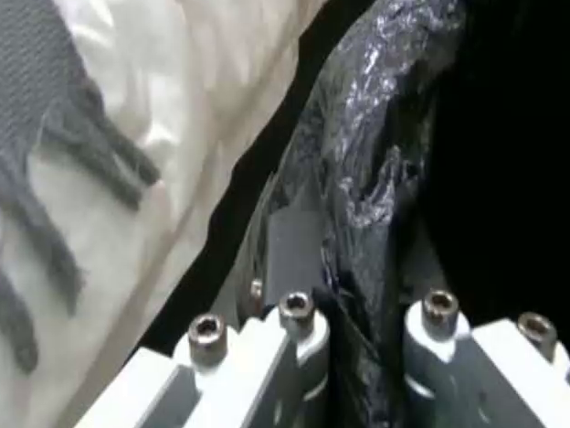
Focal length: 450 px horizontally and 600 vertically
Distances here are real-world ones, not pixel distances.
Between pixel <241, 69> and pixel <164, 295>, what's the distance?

228 mm

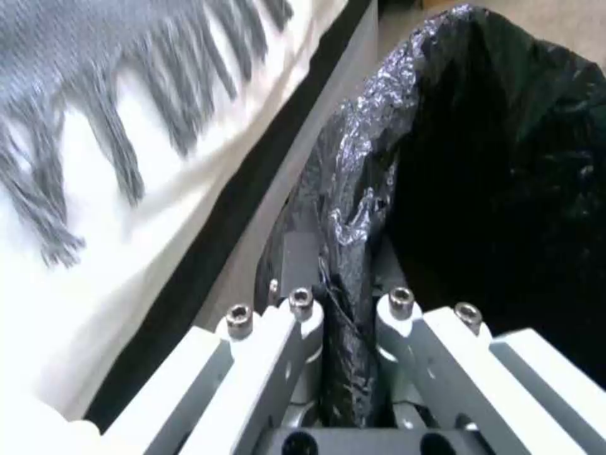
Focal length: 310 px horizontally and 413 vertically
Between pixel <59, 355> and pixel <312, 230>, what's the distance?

235 mm

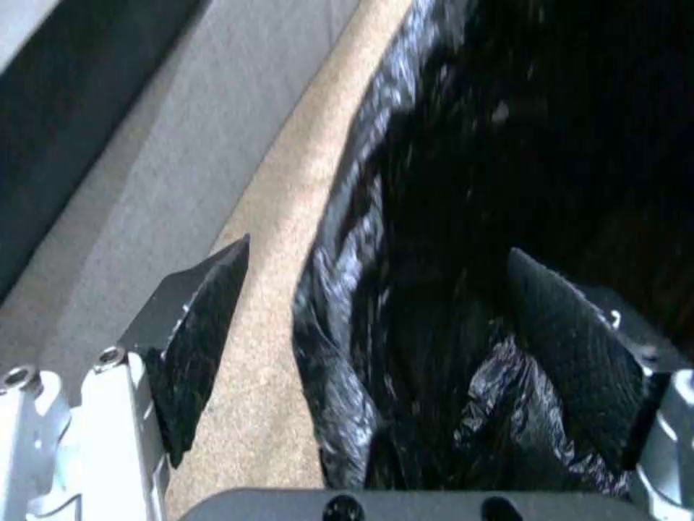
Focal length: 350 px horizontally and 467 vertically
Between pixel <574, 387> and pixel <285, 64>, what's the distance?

447 mm

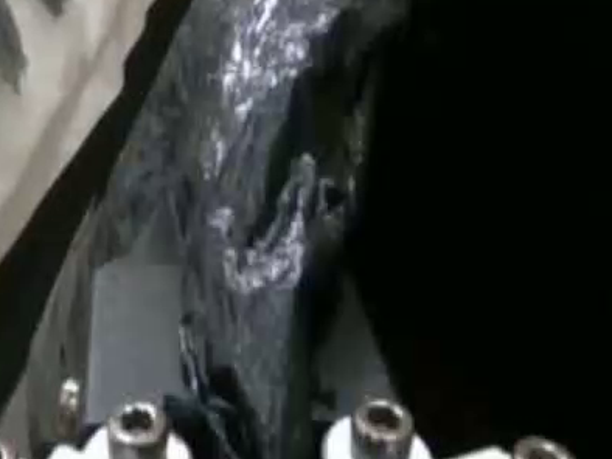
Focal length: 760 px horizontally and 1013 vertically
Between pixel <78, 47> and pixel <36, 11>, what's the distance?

53 mm

